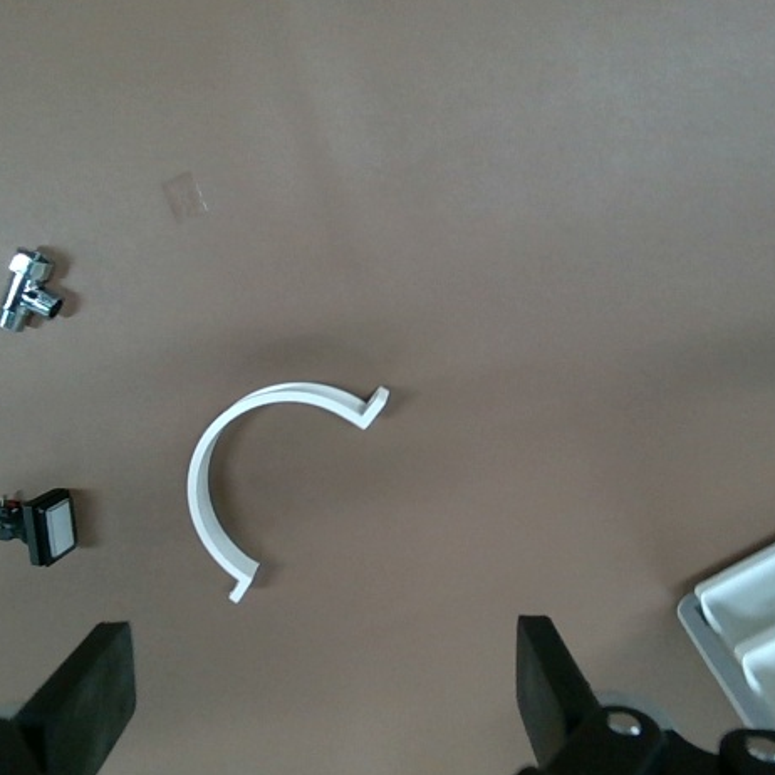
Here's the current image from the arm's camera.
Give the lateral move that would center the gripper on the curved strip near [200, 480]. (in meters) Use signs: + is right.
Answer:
-0.114
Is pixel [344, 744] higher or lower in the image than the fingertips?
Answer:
lower
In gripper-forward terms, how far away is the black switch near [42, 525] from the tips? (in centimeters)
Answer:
30.9
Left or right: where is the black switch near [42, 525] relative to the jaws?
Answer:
left
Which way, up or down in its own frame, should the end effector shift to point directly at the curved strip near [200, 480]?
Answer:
down
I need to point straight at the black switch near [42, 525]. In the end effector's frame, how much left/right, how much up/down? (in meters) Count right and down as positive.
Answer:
(-0.232, 0.068)
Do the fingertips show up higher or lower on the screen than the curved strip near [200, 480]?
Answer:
lower
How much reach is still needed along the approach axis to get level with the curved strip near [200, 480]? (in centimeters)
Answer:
31.1
